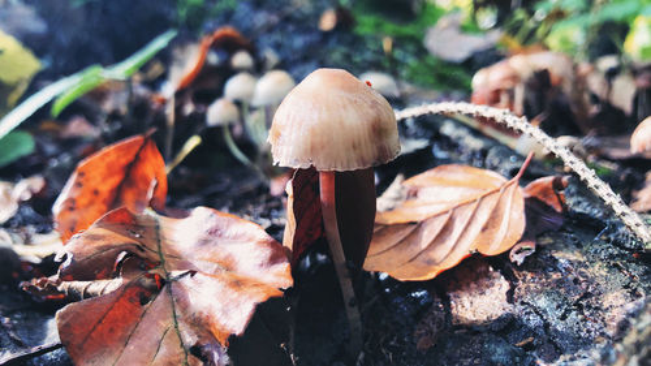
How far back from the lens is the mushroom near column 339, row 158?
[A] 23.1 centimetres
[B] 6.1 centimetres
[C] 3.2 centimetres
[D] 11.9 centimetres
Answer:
D
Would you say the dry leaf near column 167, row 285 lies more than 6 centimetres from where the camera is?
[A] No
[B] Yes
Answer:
B
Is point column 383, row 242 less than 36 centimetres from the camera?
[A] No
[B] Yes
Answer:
B
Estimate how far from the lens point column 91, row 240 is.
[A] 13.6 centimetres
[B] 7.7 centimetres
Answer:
A
